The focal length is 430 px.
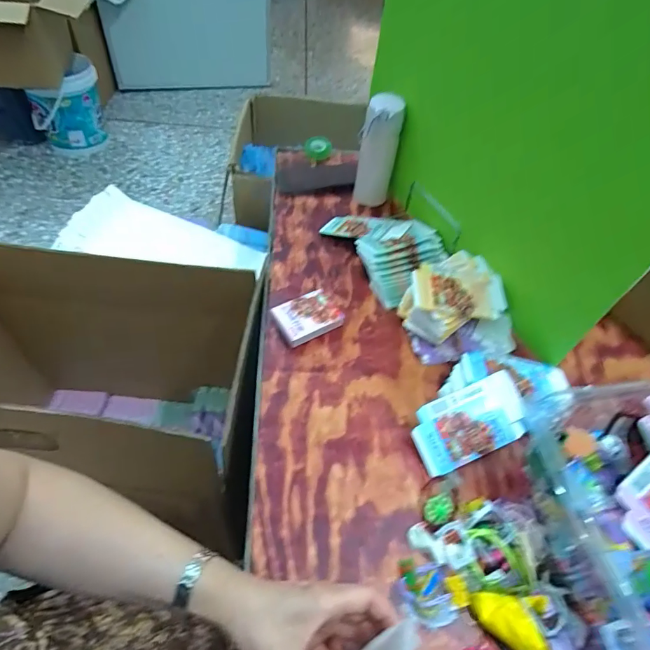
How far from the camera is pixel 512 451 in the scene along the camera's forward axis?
0.564 m

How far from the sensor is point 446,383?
592mm

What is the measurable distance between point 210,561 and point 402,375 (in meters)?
0.359

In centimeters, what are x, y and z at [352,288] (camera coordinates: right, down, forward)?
(4.6, -6.2, 71.3)

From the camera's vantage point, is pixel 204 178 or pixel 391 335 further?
pixel 204 178

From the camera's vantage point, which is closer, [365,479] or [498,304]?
[365,479]

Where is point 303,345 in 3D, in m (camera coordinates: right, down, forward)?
(-0.032, 0.031, 0.633)

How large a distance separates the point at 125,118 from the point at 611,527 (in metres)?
2.487

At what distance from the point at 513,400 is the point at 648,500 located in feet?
0.579

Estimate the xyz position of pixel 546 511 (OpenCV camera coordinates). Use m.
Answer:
(0.246, 0.207, 0.473)

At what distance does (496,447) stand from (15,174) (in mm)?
2199

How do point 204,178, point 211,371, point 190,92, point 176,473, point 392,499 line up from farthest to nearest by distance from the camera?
point 190,92 → point 204,178 → point 211,371 → point 176,473 → point 392,499

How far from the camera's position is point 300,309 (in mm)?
643

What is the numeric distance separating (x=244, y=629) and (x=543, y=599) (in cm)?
30.7

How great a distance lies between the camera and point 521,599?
0.433 meters

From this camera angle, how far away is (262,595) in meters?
0.331

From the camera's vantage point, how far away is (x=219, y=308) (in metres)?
0.811

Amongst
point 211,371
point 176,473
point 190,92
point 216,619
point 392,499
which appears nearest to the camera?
point 216,619

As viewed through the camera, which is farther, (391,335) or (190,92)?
(190,92)

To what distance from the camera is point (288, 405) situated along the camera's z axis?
1.863 feet

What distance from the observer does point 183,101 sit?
2.302 m

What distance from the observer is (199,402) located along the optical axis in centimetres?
103.1

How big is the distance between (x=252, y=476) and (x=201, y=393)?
0.572 m
